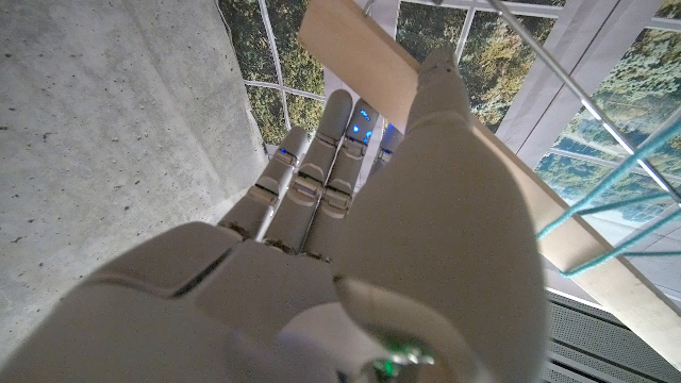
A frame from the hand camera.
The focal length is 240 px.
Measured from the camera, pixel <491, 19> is 36.6 centimeters away.
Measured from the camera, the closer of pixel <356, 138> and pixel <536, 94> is pixel <356, 138>.
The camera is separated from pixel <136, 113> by 49.1 centimeters.
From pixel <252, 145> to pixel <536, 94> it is 79.2 centimeters.
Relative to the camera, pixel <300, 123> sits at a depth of 65.8 centimeters.
